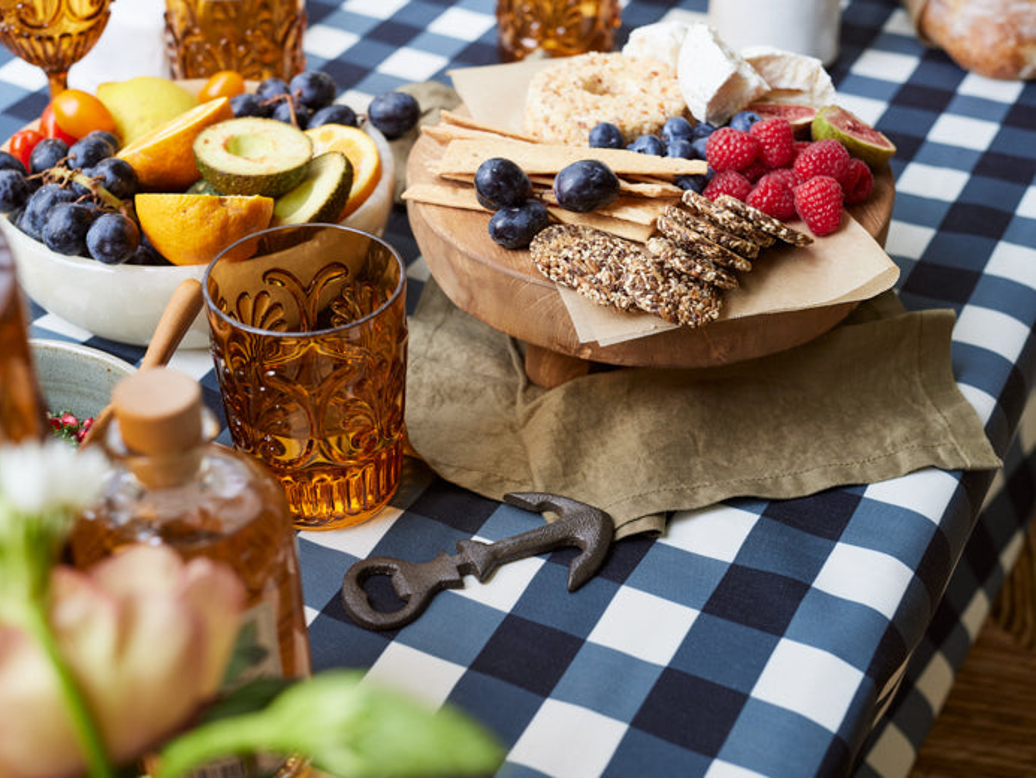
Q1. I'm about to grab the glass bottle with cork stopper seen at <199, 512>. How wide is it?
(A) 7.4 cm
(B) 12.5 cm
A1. A

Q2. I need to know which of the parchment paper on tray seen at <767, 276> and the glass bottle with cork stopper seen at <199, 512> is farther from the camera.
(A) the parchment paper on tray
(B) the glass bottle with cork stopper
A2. A

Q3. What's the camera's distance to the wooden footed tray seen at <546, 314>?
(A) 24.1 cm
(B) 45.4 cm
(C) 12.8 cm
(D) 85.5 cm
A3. D

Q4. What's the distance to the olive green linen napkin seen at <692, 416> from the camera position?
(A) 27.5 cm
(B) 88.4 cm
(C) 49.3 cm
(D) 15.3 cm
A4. B

